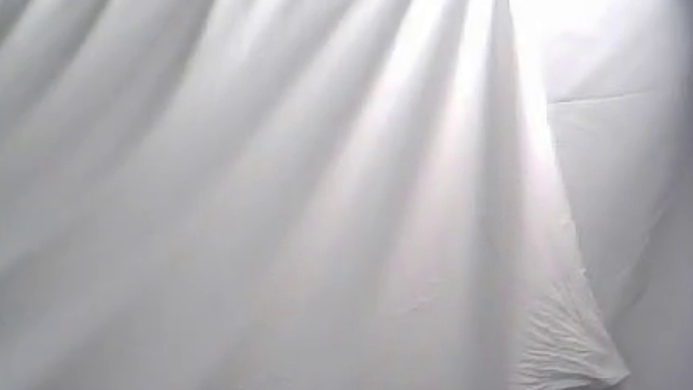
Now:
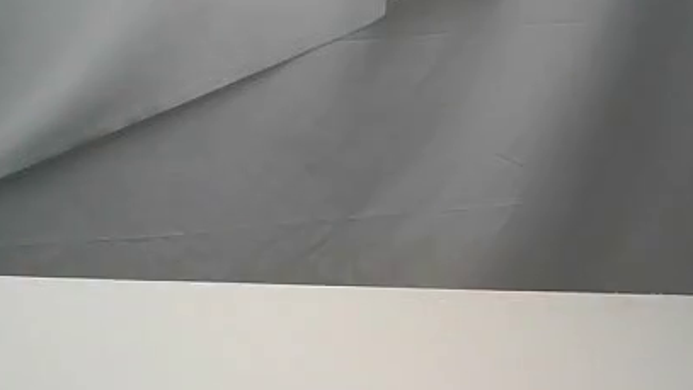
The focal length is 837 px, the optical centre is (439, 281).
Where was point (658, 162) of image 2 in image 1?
out of view
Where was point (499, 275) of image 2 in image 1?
out of view
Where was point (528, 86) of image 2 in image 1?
out of view
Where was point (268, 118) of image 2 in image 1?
out of view
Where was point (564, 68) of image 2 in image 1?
out of view
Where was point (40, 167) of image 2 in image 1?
out of view
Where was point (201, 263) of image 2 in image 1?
out of view
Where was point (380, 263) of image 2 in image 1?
out of view
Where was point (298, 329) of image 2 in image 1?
out of view
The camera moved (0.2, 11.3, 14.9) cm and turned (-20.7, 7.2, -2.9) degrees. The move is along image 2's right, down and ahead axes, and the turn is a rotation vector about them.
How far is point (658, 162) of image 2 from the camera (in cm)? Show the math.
In image 1: out of view, so can't triangulate
Depth by eye ≈ 104.1 cm
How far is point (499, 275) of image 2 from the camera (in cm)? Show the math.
In image 1: out of view, so can't triangulate
Depth by eye ≈ 109.3 cm
